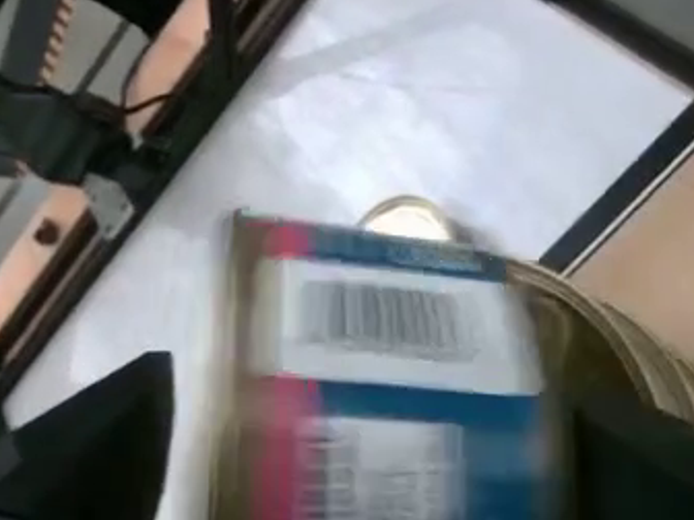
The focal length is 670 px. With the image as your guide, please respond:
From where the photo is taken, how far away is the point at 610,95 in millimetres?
466

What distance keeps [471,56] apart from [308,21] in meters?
0.189

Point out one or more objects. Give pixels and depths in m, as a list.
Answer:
- top tin (389, 411): 0.082 m

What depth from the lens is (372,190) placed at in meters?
0.560

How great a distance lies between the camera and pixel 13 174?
8.121 feet

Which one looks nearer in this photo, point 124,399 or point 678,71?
point 124,399

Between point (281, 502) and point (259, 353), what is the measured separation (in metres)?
0.018

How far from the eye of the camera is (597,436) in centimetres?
8.4

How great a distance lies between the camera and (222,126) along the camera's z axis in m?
0.689

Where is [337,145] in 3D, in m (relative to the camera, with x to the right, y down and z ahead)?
(-0.010, -0.100, 0.594)

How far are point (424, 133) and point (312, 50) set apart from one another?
0.540ft

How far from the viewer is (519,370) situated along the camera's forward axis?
0.091m

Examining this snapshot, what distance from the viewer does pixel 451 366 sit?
88 mm

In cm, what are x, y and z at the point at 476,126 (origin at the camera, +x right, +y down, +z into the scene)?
(9.5, -10.0, 51.9)

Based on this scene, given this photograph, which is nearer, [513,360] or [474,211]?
[513,360]

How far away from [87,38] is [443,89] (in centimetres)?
217.1

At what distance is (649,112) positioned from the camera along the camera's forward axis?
1.474 ft

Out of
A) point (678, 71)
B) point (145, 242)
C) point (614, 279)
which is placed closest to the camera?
point (614, 279)
